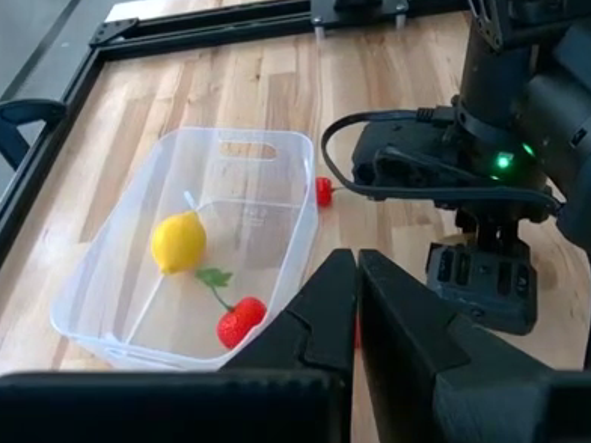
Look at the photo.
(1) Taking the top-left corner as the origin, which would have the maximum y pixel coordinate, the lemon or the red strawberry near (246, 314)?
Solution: the red strawberry
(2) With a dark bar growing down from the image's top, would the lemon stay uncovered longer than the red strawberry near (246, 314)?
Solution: no
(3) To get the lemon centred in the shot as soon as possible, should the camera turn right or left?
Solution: left
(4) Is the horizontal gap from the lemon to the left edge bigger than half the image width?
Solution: no
